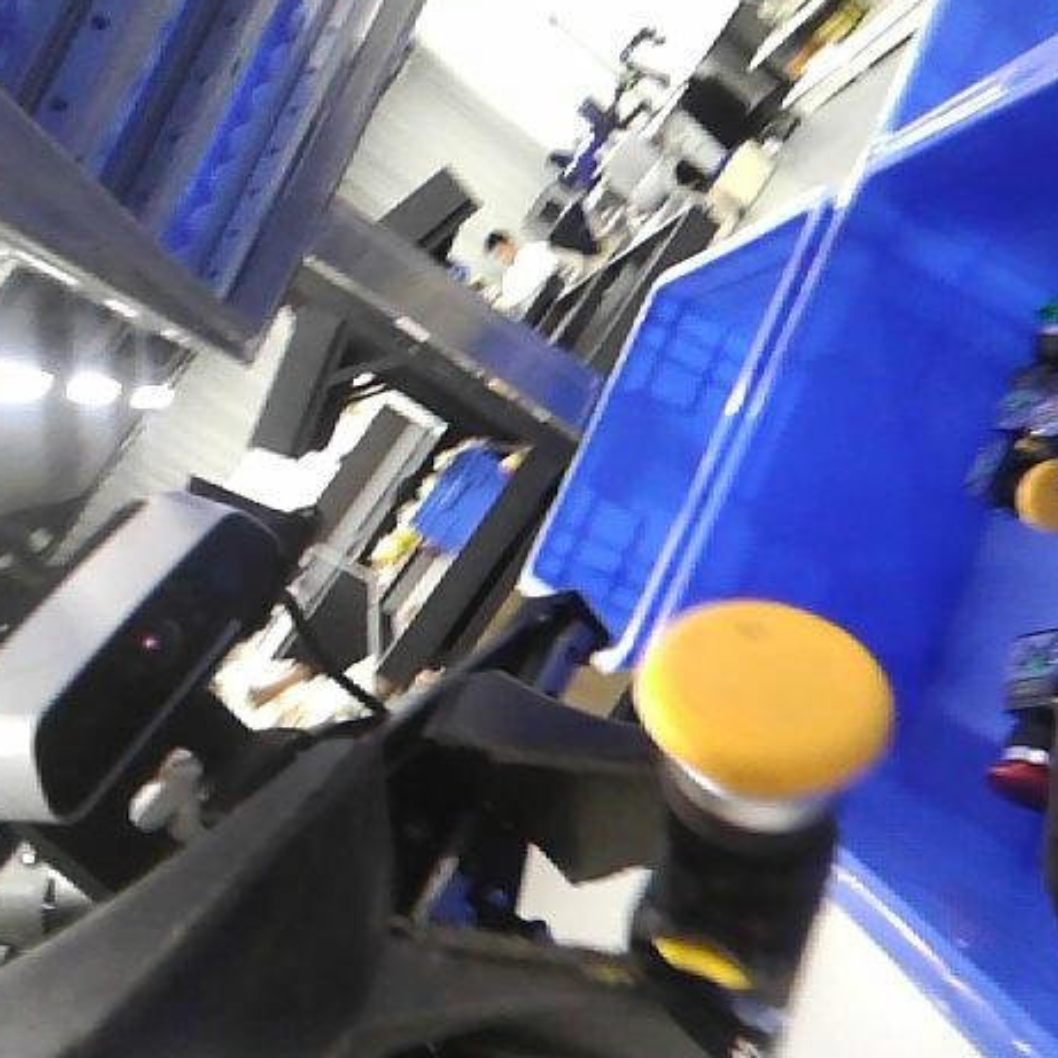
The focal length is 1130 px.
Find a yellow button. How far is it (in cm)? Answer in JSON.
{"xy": [760, 696], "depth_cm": 16.7}
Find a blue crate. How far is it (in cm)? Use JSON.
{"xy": [714, 313], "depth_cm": 105.6}
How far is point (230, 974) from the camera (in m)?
0.082
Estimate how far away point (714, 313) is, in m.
1.056
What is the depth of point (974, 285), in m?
0.644
